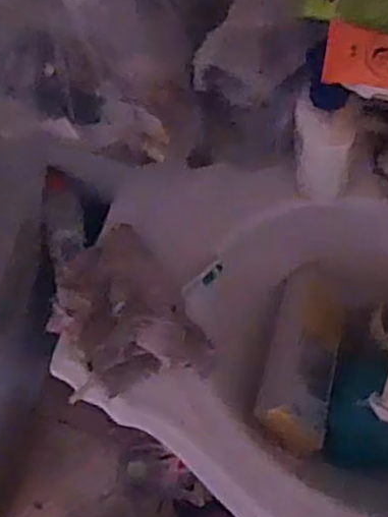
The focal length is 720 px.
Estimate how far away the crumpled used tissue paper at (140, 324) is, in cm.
64.4
